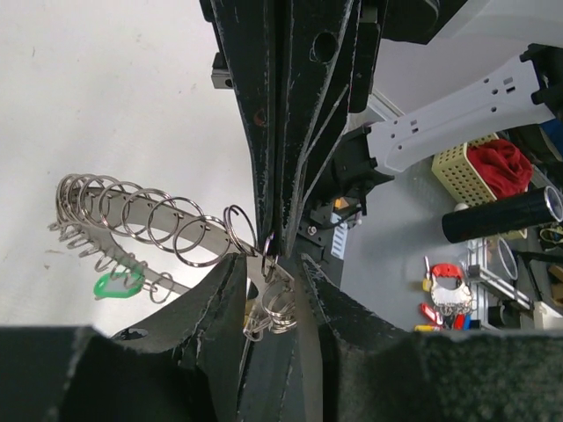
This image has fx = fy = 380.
Is pixel (97, 25) or pixel (8, 145) the nearer one? Reply in plain English.
The nearer one is pixel (8, 145).

Estimate depth: pixel (104, 44). [inches] A rough figure will do. Reply in plain English.
Its depth is about 19 inches.

Could you check if pixel (350, 25) is closer to the camera than 4 inches? Return a boolean.
false

